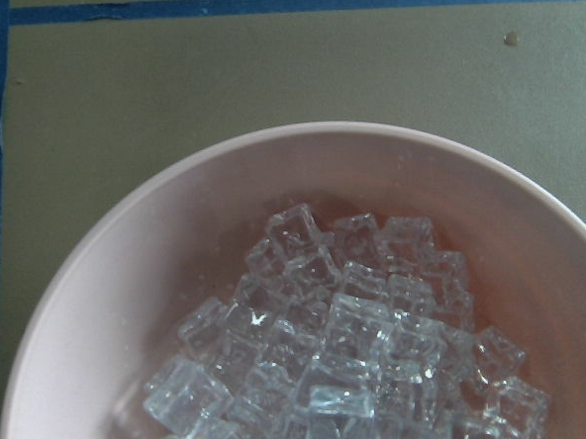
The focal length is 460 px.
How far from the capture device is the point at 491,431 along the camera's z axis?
7.22 inches

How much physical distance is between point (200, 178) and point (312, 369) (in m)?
0.088

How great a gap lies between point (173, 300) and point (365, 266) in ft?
0.279

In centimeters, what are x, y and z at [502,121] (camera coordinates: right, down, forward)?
(10.7, -5.1, 23.5)

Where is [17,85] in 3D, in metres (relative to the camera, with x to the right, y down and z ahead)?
(-0.148, -0.072, 0.244)

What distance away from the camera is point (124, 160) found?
23.9 centimetres

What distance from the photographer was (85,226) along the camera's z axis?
0.237 metres

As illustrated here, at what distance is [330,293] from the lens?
19.2 cm

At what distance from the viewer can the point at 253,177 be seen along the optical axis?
15.9 centimetres

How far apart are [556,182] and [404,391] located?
134 mm

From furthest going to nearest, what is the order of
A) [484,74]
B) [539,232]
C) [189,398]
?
[484,74], [189,398], [539,232]

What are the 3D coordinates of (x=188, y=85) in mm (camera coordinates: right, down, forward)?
(-55, -71, 241)

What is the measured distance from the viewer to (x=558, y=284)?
0.156 metres

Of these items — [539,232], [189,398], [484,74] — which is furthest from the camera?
[484,74]

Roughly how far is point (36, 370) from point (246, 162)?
9.3 cm

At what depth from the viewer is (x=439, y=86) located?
0.237 meters

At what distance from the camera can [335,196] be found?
0.186 m

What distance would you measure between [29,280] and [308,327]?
0.494 feet

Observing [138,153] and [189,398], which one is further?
[138,153]

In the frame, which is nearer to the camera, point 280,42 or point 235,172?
point 235,172

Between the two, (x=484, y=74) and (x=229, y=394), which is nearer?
(x=229, y=394)

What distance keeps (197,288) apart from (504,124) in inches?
6.83

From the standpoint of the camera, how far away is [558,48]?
0.237 metres
